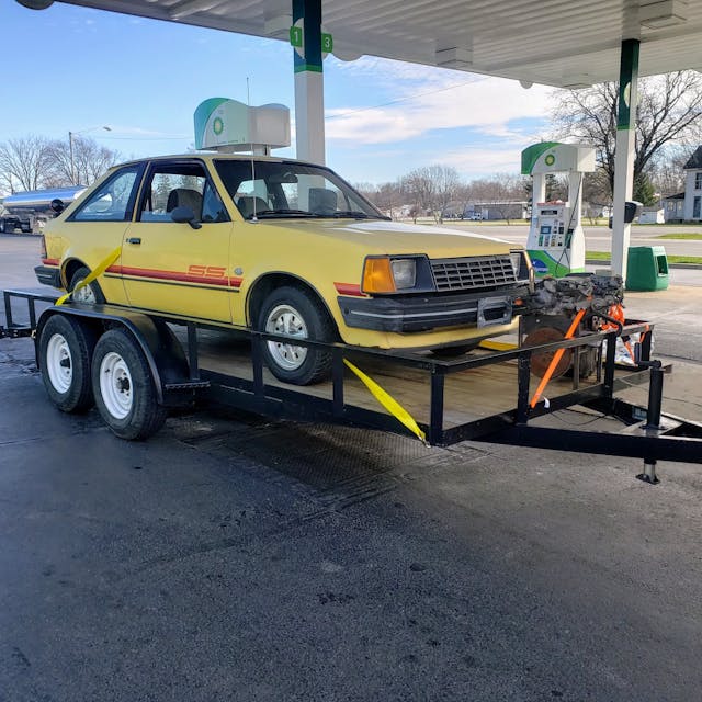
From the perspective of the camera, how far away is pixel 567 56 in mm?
15562

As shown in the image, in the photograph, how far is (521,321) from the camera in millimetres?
4898

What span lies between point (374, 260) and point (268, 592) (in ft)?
6.67

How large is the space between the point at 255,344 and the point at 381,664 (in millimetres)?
2397

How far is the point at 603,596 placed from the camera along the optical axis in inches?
133

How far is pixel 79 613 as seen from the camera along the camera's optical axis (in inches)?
127

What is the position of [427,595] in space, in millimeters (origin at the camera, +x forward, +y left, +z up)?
(3396, -368, -1178)

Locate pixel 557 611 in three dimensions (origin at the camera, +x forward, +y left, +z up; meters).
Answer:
(3.24, -0.95, -1.20)

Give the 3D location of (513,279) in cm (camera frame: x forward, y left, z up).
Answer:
(509, -118, 52)

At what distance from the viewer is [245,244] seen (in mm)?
5129

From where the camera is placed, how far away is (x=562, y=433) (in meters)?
3.88

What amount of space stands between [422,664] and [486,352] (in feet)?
10.1

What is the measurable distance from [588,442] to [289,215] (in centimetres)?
292

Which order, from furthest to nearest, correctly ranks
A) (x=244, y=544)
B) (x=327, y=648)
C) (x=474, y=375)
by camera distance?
(x=474, y=375)
(x=244, y=544)
(x=327, y=648)

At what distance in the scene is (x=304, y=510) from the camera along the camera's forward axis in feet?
14.3

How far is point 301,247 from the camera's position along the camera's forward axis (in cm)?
474

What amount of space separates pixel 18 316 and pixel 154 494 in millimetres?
10168

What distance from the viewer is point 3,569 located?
3609 millimetres

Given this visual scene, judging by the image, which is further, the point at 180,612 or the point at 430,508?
the point at 430,508

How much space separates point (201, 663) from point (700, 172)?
260 feet

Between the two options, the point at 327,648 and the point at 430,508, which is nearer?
the point at 327,648

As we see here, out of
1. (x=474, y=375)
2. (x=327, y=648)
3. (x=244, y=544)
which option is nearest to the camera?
(x=327, y=648)

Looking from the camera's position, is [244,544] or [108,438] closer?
[244,544]
